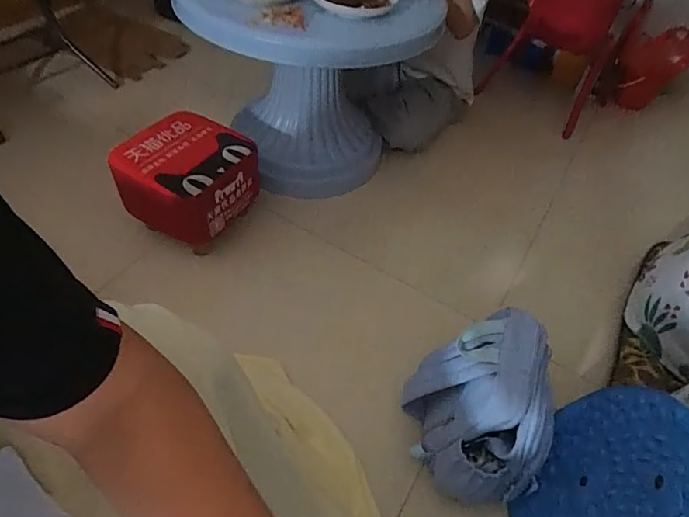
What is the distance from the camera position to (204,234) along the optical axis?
108.5 cm

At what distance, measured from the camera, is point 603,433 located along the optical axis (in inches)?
30.29

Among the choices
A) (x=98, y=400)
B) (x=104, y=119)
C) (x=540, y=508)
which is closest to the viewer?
(x=98, y=400)

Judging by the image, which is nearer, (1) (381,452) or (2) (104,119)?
(1) (381,452)

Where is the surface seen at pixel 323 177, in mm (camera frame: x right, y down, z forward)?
(-60, -227, 1297)

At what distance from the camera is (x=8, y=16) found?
5.249ft

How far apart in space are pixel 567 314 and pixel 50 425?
1671mm

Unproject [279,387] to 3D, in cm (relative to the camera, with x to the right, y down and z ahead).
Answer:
(-12.9, 25.7, 92.2)

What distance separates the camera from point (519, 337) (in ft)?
2.41

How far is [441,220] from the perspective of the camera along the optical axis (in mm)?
1657

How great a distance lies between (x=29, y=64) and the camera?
1.67 metres

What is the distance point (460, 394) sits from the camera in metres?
0.77

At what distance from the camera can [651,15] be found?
1.90 metres

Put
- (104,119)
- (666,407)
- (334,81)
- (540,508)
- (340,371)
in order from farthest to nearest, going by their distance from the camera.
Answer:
(104,119)
(340,371)
(334,81)
(540,508)
(666,407)

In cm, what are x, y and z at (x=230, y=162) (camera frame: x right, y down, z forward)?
(-26.4, -22.1, 107.1)

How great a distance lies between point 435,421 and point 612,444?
27.7cm

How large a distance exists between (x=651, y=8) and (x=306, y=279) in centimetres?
182.1

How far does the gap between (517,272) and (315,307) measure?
80.0cm

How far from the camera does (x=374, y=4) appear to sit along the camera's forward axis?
991 millimetres

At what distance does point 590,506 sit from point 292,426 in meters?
0.52

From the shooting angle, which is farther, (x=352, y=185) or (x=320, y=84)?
(x=352, y=185)

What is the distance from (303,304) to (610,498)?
2.751 ft

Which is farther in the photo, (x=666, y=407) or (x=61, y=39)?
(x=61, y=39)
